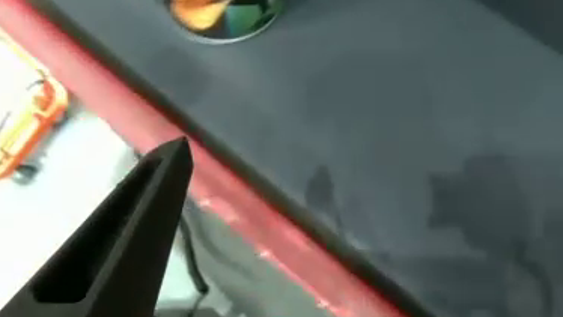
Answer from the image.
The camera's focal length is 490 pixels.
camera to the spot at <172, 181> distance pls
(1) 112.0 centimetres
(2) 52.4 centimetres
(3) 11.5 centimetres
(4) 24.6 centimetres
3
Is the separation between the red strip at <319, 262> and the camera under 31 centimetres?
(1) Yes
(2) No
1
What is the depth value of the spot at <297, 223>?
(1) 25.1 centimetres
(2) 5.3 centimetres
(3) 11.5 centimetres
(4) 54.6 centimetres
1
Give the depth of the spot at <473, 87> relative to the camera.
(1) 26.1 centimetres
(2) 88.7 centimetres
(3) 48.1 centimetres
1
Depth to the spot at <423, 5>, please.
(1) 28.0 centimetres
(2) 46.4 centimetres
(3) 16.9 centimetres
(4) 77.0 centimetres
1
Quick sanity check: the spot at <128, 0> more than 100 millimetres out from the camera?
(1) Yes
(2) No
1
